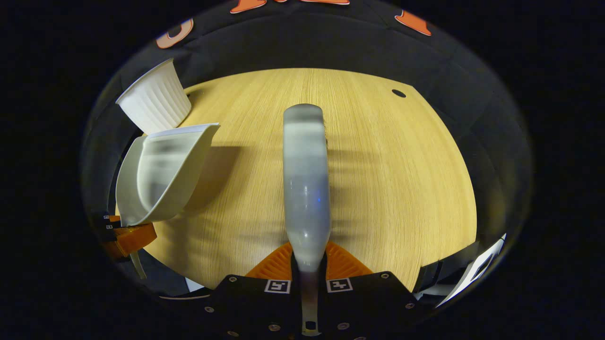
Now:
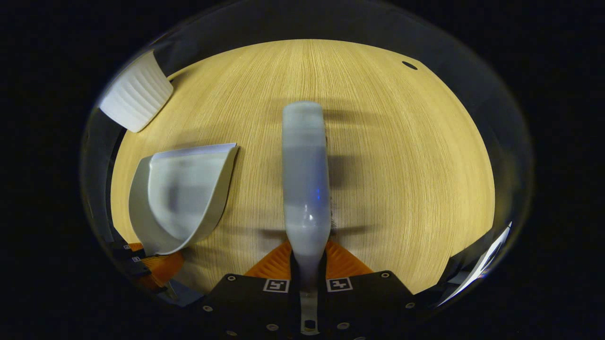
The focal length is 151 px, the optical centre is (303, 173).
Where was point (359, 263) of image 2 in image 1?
on the gripper
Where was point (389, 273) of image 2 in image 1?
on the gripper
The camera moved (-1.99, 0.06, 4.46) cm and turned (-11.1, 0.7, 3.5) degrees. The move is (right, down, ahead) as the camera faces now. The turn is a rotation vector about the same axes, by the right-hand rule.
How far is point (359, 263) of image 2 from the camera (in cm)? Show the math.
Match in image 1: it moves with the camera, so can't triangulate
Estimated depth ~ 8.9 cm
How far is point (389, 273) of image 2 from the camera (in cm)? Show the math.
Match in image 1: it moves with the camera, so can't triangulate
Estimated depth ~ 6.2 cm
